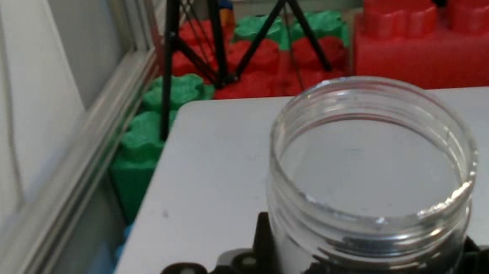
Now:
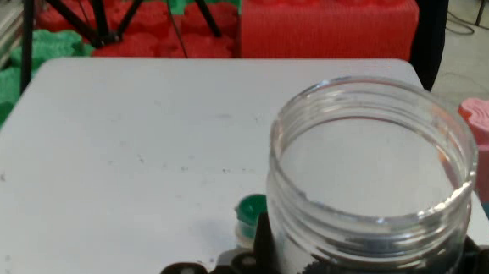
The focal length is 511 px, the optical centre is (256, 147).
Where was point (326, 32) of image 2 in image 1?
[443, 62]
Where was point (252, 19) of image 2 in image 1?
[368, 55]
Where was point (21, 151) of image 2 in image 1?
[176, 189]
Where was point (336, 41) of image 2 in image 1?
[452, 70]
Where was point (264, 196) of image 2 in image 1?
hidden
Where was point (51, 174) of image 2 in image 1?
[206, 210]
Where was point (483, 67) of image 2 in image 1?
out of view
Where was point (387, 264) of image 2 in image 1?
moved
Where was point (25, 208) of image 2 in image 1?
[189, 242]
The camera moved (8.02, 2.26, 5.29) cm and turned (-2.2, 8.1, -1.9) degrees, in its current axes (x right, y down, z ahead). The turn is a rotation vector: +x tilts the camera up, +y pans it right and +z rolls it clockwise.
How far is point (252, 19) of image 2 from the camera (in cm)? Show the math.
In image 1: (368, 55)
Lens distortion: small
With the camera's turn undone = (368, 55) rotated by (2.2, -8.1, 1.9) degrees = (298, 39)
Parallax in x = 298 − 252 = 46 px
Pixels from centre = 298 − 256 = 42 px
Depth = (focal length × move right − pixels from centre × move ahead) ÷ parallax = (511 × 8.02 − 42 × 5.29) ÷ 46 = (4098.22 − 222.18) ÷ 46 = 3876.04 ÷ 46 = 84.3 cm
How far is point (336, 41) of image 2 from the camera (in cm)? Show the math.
In image 1: (452, 70)
Lens distortion: small
With the camera's turn undone = (452, 70) rotated by (2.2, -8.1, 1.9) degrees = (376, 59)
Parallax in x = 376 − 336 = 40 px
Pixels from centre = 376 − 256 = 120 px
Depth = (focal length × move right − pixels from centre × move ahead) ÷ parallax = (511 × 8.02 − 120 × 5.29) ÷ 40 = (4098.22 − 634.8) ÷ 40 = 3463.42 ÷ 40 = 86.6 cm
